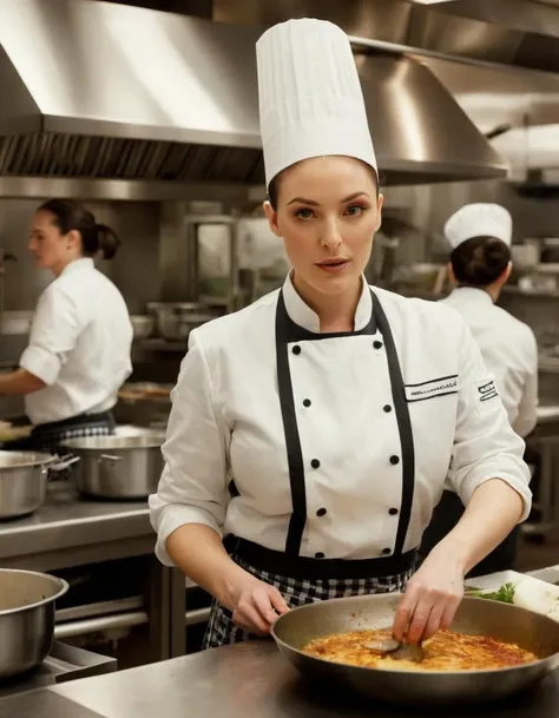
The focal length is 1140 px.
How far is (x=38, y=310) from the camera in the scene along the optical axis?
392cm

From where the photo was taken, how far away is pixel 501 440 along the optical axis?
191 centimetres

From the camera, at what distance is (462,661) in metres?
1.57

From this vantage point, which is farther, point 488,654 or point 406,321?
point 406,321

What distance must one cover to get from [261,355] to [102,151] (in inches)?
96.1

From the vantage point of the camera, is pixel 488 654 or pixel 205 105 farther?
pixel 205 105

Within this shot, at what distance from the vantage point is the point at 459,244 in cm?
420

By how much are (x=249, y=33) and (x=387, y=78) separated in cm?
68

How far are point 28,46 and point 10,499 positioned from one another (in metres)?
1.26

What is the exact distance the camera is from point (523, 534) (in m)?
5.43

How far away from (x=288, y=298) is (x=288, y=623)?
0.58 m

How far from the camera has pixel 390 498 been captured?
188 centimetres

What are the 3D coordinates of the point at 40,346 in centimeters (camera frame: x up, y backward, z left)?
(4, -381, 80)

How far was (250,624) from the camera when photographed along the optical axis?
168cm

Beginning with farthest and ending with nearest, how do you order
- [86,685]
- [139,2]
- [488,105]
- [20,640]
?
1. [488,105]
2. [139,2]
3. [20,640]
4. [86,685]

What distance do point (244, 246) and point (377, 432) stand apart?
11.4ft

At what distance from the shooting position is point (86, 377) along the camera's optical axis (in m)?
3.98

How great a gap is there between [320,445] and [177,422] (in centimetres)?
25

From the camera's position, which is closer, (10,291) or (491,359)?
(491,359)

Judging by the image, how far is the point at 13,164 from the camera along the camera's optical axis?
163 inches

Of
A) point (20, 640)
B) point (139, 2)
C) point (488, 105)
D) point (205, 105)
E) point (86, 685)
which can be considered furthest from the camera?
point (488, 105)

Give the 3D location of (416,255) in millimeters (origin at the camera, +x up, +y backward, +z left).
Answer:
(501, -5508, -664)

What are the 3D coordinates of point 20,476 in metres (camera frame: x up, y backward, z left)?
(-0.32, -3.10, 0.70)
